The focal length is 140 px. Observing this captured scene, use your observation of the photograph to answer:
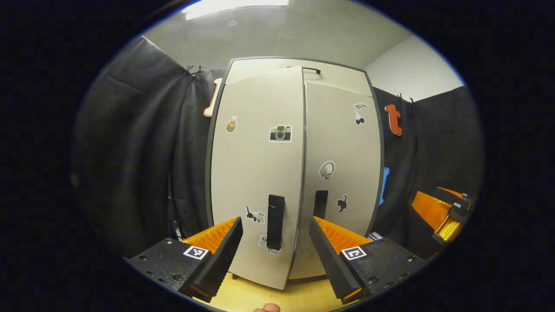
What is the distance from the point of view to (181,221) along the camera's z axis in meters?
0.63

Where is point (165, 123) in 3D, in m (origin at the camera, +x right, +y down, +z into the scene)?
(-0.606, -0.214, 0.553)

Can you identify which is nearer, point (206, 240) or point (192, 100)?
point (206, 240)

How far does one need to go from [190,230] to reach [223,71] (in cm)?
122.3

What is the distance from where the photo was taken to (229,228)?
11.1 cm

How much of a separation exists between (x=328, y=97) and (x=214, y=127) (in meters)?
0.31

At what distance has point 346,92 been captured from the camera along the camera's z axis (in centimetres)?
29.8

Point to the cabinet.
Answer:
[295, 173]

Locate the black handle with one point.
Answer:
[275,222]

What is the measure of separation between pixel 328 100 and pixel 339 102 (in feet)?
0.11

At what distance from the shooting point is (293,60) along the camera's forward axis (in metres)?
0.39

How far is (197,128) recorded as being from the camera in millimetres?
713

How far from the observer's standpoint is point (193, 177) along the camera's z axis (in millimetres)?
695

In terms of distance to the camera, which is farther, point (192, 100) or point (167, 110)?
point (192, 100)

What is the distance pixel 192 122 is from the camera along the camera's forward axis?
2.322 ft

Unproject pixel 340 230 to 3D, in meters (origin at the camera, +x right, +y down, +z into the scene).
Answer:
(0.058, 0.074, 0.100)

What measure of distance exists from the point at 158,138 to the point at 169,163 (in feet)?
0.58

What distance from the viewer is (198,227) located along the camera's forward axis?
2.195ft

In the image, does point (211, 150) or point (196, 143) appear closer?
point (211, 150)
